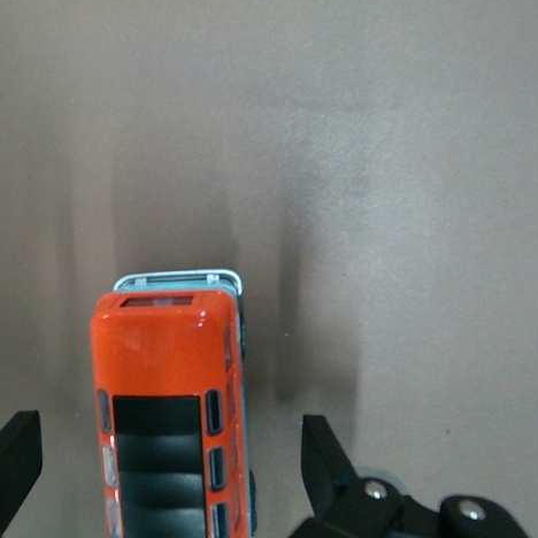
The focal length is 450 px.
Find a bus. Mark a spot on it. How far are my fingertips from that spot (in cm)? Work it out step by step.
Where the fingertips would meet: pixel (176, 425), depth: about 16.4 cm
Bus: pixel (168, 341), depth: about 12.3 cm
Forward = object depth - fingertip depth = 12.3 - 16.4 = -4.1 cm
Right of the fingertips: about 0.1 cm
Down from the fingertips: about -3.8 cm
Straight-line distance = sqrt(forward^2 + right^2 + down^2) = sqrt((-4.1)^2 + 0.1^2 + (-3.8)^2) = 5.6 cm
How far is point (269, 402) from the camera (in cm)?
17.8
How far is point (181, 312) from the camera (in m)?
0.124
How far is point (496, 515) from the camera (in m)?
0.094
